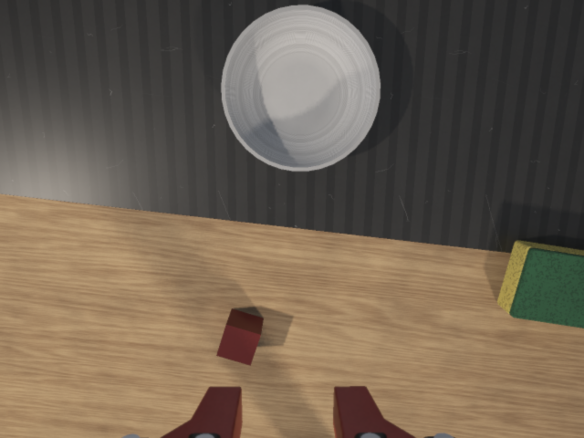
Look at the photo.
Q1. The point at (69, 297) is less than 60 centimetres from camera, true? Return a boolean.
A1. true

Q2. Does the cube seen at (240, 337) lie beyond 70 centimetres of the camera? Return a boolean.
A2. false

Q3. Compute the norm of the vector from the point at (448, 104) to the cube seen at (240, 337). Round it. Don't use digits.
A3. twenty-seven centimetres

